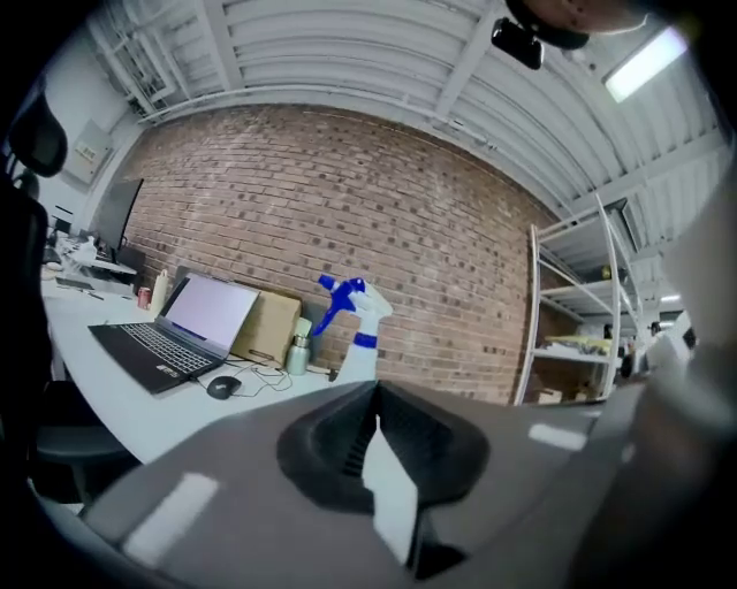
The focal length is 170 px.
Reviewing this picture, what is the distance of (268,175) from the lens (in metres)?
0.798

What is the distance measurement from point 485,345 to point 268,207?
147.6 cm

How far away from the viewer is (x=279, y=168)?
0.811 meters

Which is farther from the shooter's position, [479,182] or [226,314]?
[479,182]

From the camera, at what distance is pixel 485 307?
957 millimetres

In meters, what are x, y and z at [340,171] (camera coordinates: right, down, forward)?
(-0.171, -0.703, 0.871)

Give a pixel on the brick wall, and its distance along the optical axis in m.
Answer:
(437,253), 0.926 m

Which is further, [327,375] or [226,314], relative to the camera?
[327,375]

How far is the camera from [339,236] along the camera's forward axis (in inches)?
32.99

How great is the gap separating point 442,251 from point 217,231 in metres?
1.257

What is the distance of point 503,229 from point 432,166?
2.270 feet

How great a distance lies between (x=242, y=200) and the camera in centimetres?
76.2

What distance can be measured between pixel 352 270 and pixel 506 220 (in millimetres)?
1239

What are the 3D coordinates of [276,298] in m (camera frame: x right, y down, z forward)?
(-0.328, 0.016, 0.569)

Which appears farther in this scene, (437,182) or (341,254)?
(437,182)

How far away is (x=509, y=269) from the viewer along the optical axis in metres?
1.029

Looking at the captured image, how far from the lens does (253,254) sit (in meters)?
0.756

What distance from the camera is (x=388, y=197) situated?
90.7cm
